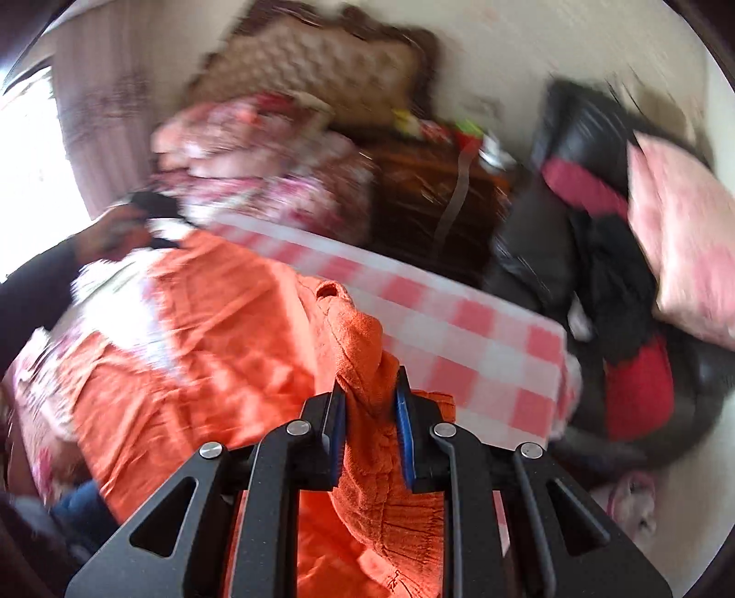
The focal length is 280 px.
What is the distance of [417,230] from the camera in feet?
3.779

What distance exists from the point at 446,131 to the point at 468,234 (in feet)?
1.564

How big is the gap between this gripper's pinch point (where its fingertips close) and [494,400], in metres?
0.244

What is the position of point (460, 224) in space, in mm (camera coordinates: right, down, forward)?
(351, -316, 1027)

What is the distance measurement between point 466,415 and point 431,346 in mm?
105

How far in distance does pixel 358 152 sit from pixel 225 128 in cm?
69.5

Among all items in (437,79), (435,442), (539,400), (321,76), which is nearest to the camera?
(435,442)

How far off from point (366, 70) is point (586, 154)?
111.2 centimetres

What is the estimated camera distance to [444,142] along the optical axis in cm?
105.0

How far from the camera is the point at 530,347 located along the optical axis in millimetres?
352

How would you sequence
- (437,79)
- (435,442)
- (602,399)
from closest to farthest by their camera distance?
1. (435,442)
2. (602,399)
3. (437,79)

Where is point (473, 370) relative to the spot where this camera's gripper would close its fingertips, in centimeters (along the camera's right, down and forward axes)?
(13.0, 4.4, 20.8)

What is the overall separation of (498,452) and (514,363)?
0.308 metres

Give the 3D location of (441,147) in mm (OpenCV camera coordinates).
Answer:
(304, -674, 1045)

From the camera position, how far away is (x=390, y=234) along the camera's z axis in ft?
4.099

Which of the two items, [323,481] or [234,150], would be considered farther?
[234,150]

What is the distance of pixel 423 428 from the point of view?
0.285ft

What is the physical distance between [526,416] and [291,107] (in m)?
1.342

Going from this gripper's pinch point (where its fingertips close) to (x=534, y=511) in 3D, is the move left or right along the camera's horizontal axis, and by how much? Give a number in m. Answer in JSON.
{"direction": "right", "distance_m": 0.038}

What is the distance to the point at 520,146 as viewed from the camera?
1.056 metres

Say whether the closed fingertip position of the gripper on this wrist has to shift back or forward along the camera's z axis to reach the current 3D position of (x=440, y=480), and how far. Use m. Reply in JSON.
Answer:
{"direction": "back", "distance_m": 0.062}

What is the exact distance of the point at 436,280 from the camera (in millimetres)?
449

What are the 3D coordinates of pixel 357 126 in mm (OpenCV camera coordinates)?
(-72, -993, 1343)

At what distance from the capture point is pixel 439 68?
38.27 inches

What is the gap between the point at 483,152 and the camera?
0.934 metres

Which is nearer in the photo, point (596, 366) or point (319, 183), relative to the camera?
point (596, 366)
